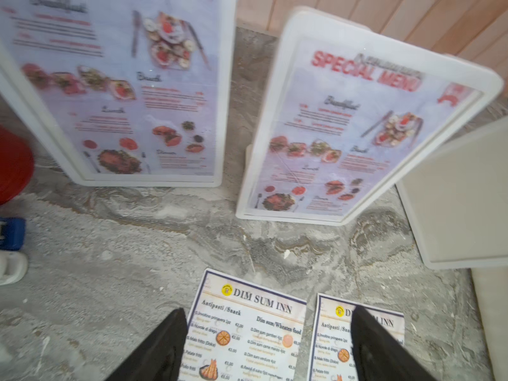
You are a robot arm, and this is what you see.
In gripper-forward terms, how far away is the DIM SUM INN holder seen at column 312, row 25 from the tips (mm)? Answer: Looks like 82 mm.
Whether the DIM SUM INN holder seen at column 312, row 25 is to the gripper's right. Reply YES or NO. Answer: YES.
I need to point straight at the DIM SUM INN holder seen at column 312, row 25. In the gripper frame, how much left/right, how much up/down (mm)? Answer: The gripper should go 25 mm right and 113 mm up.
